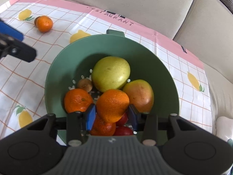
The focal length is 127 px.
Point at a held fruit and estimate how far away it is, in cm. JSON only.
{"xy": [78, 100], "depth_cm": 18.1}
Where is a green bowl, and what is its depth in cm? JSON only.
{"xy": [163, 71], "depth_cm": 21.5}
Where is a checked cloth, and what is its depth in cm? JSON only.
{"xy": [12, 71], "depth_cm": 21.0}
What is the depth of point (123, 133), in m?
0.18
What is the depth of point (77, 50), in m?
0.20
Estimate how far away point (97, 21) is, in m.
0.36
